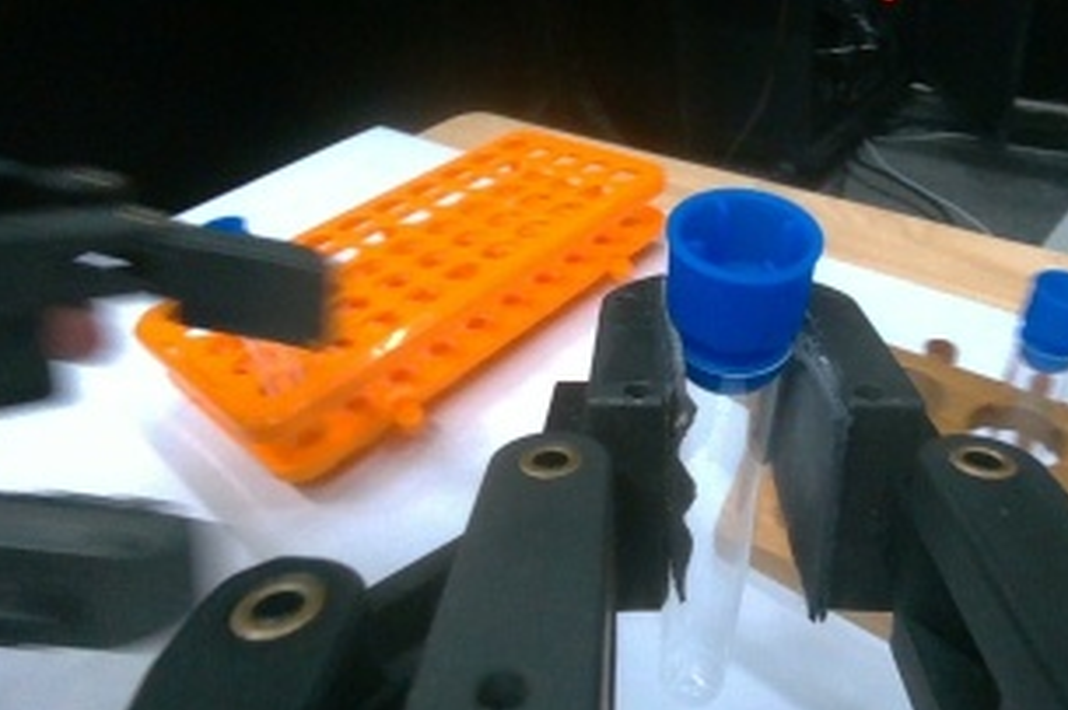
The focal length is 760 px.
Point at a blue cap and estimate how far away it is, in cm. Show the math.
Position in the image: (744, 236)
Edge pixels: (737, 391), (747, 192)
Size in the image = sqrt((747 - 737)^2 + (391 - 192)^2) = 199 px
Physical size ≈ 2.2 cm
Depth = focal length * physical size / size in the image = 760 * 2.2 / 199 = 8.4 cm
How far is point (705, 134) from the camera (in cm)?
166.6
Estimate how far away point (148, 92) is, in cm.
102.1
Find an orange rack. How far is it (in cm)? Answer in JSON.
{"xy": [470, 250], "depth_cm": 36.1}
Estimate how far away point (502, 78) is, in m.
1.68
